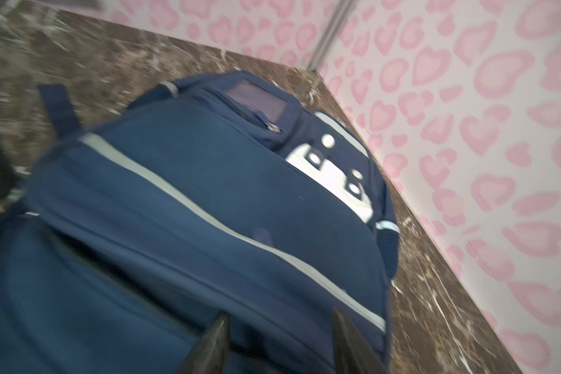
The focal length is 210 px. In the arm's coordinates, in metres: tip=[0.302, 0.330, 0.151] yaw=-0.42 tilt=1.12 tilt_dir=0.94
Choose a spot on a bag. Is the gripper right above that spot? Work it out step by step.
Bag: pixel (216, 203)
Where the gripper would land: (217, 327)
Gap right in the image ~ -0.030 m
Gap up in the image ~ 0.070 m
Image right, in the arm's axes = (cos(yaw), sin(yaw)) = (cos(-0.42), sin(-0.42)) = (0.913, -0.408)
Image up, in the arm's axes = (-sin(yaw), cos(yaw)) = (0.408, 0.913)
Move = gap right * image right + gap up * image up = -0.030 * (0.913, -0.408) + 0.070 * (0.408, 0.913) = (0.001, 0.076) m
Goal = tip + move = (0.302, 0.330) + (0.001, 0.076) = (0.303, 0.406) m
Length of the move = sqrt(0.001**2 + 0.076**2) = 0.076 m
Lined up (within 0.02 m)? 0.076 >= 0.02, so no
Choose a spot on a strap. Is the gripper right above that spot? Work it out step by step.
Strap: pixel (53, 92)
Where the gripper would land: (217, 327)
Gap right in the image ~ -0.240 m
Gap up in the image ~ 0.236 m
Image right, in the arm's axes = (cos(yaw), sin(yaw)) = (cos(-0.42), sin(-0.42)) = (0.913, -0.408)
Image up, in the arm's axes = (-sin(yaw), cos(yaw)) = (0.408, 0.913)
Move = gap right * image right + gap up * image up = -0.240 * (0.913, -0.408) + 0.236 * (0.408, 0.913) = (-0.123, 0.313) m
Goal = tip + move = (0.302, 0.330) + (-0.123, 0.313) = (0.179, 0.643) m
Length of the move = sqrt((-0.123)**2 + 0.313**2) = 0.336 m
Lined up (within 0.02 m)? 0.336 >= 0.02, so no
